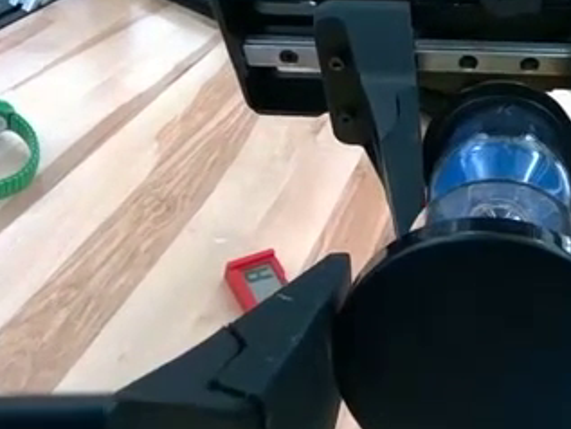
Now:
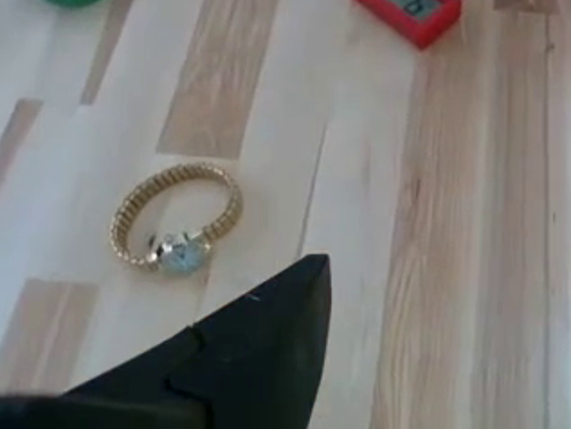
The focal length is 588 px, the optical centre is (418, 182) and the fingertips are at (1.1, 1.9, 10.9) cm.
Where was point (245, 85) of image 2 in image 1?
[87, 331]
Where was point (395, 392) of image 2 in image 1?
out of view
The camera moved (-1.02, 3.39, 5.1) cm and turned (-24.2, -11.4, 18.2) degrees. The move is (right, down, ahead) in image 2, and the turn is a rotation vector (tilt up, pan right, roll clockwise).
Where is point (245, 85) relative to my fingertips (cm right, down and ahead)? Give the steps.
Match in image 1: (87, 331)
Lens distortion: small
Corrected for the turn = (87, 331) rotated by (24.2, 11.4, -18.2) degrees = (254, 148)
Disparity in y = 148 - 85 = 63 px
Pixels from centre = 148 - 182 = -34 px
Depth = (focal length × move down - pixels from centre × move ahead) / disparity = (588 × 3.39 - (-34) × 5.1) / 63 = (1993.32 - (-173.4)) / 63 = 2166.72 / 63 = 34.4 cm
Right of the camera = (x - centre x) × depth / focal length = (245 - 418) × 34.4 / 588 = -10.1 cm
Down from the camera = (y - centre y) × depth / focal length = (85 - 182) × 34.4 / 588 = -5.7 cm
From the fingertips = (right, down, depth) - fingertips = (-10.1, -5.7, 34.4) - (1.1, 1.9, 10.9) = (-11.2, -7.6, 23.5) cm
Between the fingers? no
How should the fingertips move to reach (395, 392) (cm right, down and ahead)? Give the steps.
Match in image 1: out of view, so can't triangulate
Depth ≈ 26.4 cm
Right of the camera = (x - centre x) × depth / focal length = (395 - 418) × 26.4 / 588 = -1.0 cm
Down from the camera = (y - centre y) × depth / focal length = (392 - 182) × 26.4 / 588 = 9.4 cm
From the fingertips = (right, down, depth) - fingertips = (-1.0, 9.4, 26.4) - (1.1, 1.9, 10.9) = (-2.1, 7.5, 15.5) cm
Between the fingers? no
